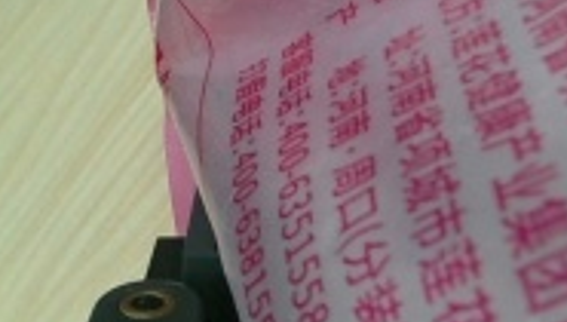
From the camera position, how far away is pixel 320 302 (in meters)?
0.068

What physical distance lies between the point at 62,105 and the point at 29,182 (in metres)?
0.031

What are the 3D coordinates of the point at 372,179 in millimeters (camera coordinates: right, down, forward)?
(10, 2, 74)

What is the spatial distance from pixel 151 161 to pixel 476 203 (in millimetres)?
151

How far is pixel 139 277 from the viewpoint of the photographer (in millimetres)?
183

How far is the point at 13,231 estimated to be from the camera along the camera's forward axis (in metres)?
0.218

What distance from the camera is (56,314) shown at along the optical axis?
0.626ft

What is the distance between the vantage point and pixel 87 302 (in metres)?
0.188

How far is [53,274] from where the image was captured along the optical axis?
0.199 meters

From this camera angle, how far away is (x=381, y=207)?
0.071 m

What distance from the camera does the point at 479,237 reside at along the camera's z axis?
0.204ft

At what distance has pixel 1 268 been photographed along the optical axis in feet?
0.695

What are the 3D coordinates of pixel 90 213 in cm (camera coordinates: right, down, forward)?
(-6.0, 1.6, 20.5)

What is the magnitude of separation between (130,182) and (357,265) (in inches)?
5.74

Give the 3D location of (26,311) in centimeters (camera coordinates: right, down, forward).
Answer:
(-7.8, 4.5, 19.7)
